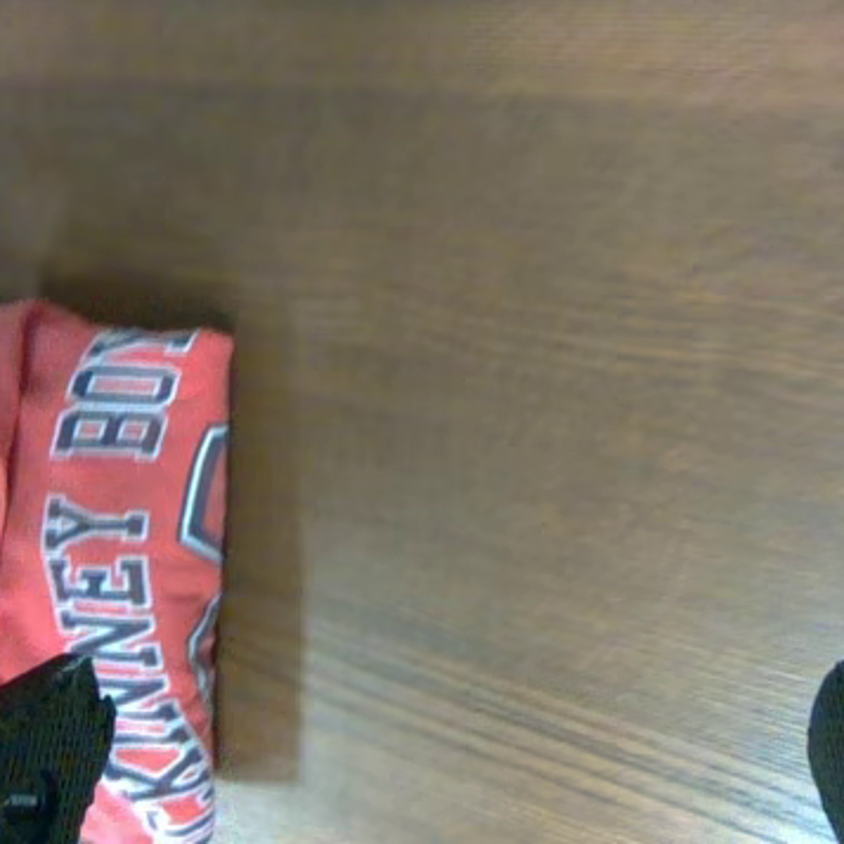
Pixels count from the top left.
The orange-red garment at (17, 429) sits 30.7 cm from the gripper's fingertips.
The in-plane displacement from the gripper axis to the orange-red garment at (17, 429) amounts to 19.4 cm left and 7.2 cm down.
